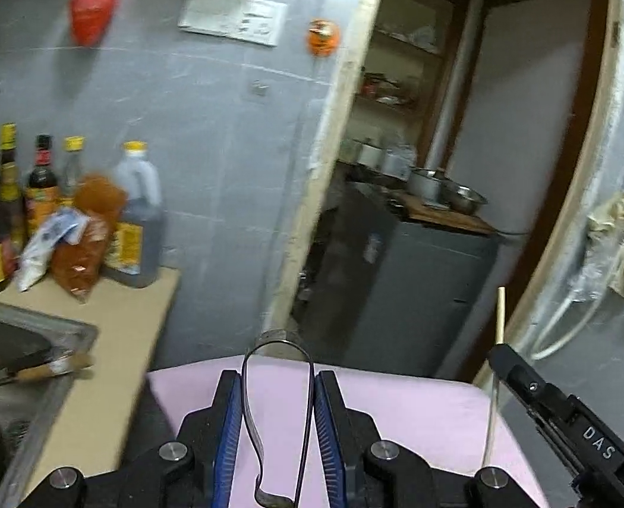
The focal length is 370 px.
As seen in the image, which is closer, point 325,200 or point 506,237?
point 506,237

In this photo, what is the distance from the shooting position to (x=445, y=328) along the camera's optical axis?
1.396 metres

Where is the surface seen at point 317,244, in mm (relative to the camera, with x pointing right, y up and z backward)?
(25, 46, -1828)

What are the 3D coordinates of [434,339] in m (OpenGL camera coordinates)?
(0.504, -0.337, -1.411)

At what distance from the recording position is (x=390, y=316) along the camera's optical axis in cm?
130.2

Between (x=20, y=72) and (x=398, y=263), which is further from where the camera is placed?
(x=398, y=263)

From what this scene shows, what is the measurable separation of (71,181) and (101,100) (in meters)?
0.163

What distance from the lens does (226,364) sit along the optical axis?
0.477 m

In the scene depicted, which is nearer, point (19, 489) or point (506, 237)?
point (19, 489)

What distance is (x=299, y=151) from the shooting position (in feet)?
2.182

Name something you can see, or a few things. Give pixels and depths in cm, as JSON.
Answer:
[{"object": "grey cabinet", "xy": [408, 285], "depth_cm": 125.4}]

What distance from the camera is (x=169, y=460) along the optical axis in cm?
6.6

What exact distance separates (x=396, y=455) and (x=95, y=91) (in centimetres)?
72.0

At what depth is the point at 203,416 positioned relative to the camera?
8.7cm

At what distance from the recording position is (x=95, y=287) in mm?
572

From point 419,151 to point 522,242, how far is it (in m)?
0.913

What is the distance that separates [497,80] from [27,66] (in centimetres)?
178.9

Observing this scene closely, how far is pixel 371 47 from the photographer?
181.7cm
